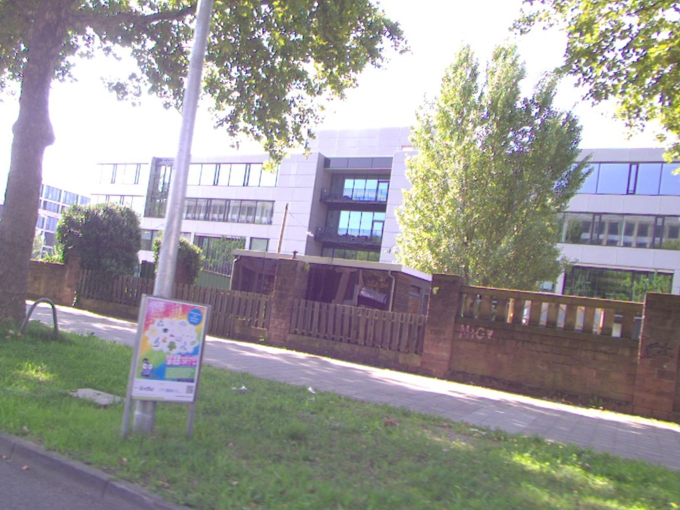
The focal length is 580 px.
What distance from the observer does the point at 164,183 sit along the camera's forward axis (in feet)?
216

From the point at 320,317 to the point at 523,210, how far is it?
1309 cm

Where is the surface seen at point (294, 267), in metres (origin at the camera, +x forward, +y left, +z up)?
(17.08, 1.36, -0.35)

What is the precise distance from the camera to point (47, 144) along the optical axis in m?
10.2

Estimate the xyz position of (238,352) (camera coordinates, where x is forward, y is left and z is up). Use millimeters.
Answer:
(13725, 2444, -2273)

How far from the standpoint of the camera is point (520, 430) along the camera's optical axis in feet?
28.7

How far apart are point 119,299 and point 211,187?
1717 inches

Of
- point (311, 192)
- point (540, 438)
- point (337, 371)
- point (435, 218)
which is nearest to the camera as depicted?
point (540, 438)

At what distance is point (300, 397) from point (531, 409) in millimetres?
5099

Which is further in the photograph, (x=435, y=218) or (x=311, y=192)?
(x=311, y=192)

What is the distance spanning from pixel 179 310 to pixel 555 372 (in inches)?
434

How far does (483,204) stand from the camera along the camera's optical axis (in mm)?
25499

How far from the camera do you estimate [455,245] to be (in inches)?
1161

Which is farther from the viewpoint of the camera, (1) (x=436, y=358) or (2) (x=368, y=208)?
(2) (x=368, y=208)

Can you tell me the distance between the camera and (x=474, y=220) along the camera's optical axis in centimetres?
2661

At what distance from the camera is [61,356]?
840 cm

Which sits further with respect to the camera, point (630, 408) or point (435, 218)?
point (435, 218)

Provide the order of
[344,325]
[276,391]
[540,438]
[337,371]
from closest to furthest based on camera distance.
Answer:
[540,438], [276,391], [337,371], [344,325]

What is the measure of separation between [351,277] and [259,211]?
43840 mm

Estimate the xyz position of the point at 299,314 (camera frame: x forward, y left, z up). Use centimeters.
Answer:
(1680, 120, -168)

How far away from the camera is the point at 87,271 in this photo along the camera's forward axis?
821 inches

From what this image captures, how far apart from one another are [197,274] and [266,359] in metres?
7.58

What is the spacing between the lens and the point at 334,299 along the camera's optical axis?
17736 millimetres
